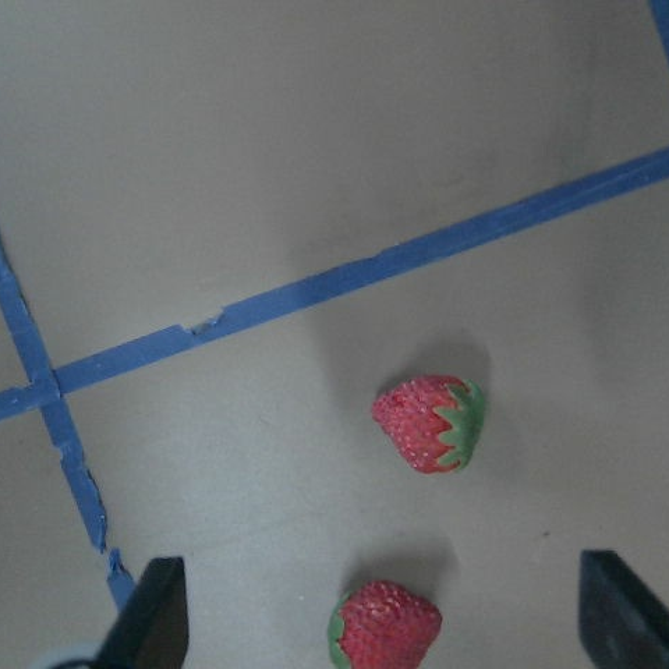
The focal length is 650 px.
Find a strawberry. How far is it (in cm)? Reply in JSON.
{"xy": [385, 627], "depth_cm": 21.0}
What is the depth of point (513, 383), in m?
0.224
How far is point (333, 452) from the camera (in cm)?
22.9
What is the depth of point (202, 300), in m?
0.226
